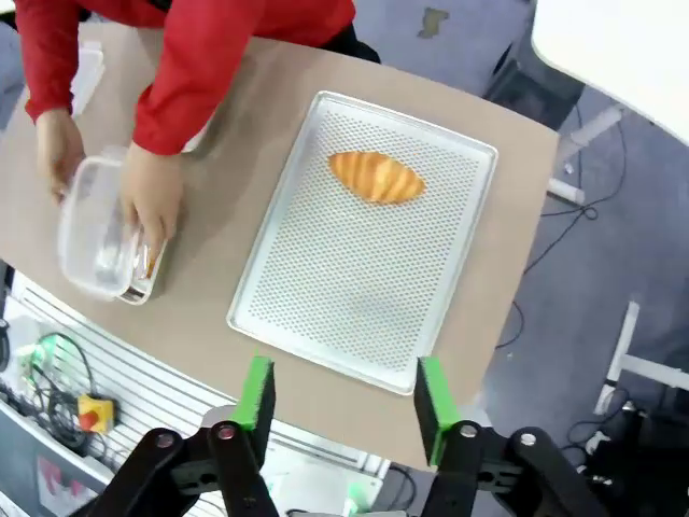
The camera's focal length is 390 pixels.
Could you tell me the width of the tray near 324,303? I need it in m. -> 0.31 m.
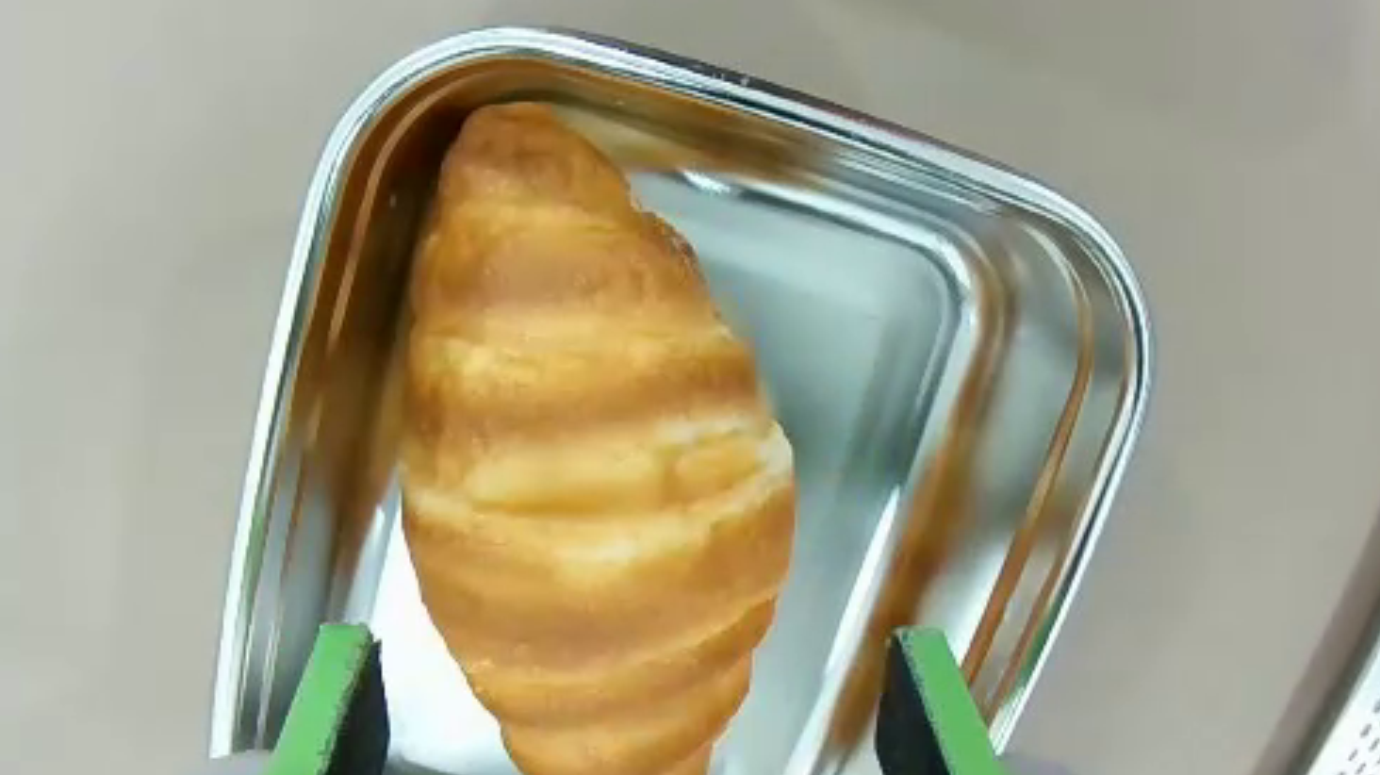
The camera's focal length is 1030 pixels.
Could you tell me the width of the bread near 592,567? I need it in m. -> 0.07 m.
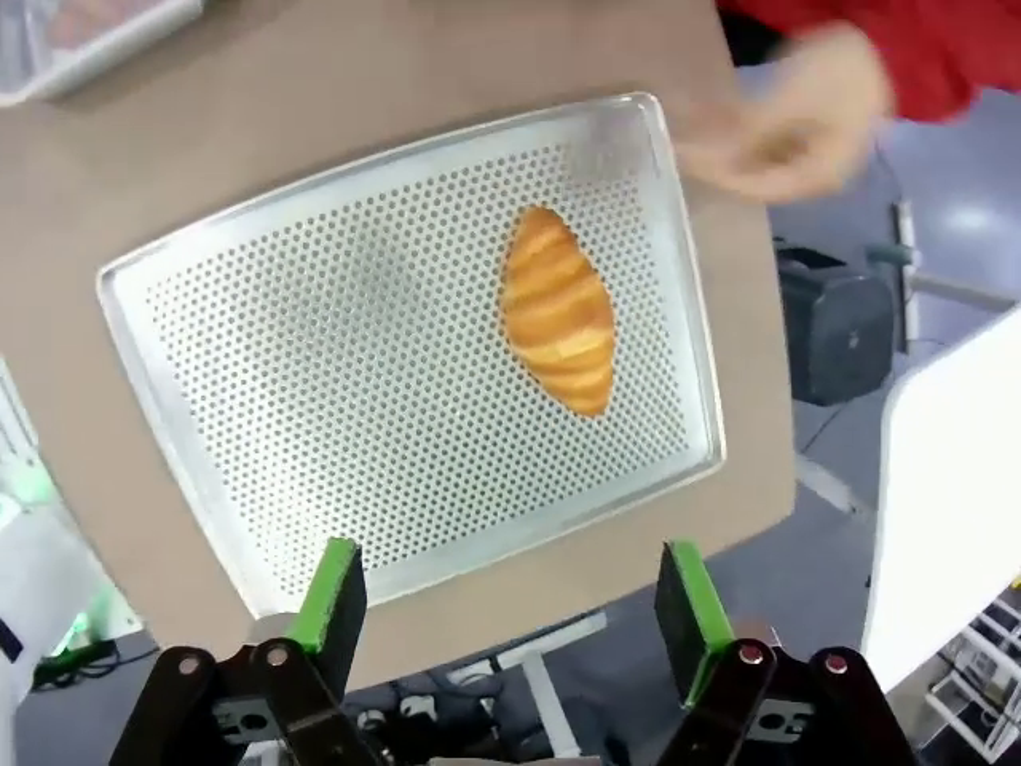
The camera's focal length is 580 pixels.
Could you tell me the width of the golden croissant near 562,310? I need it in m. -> 0.07 m.
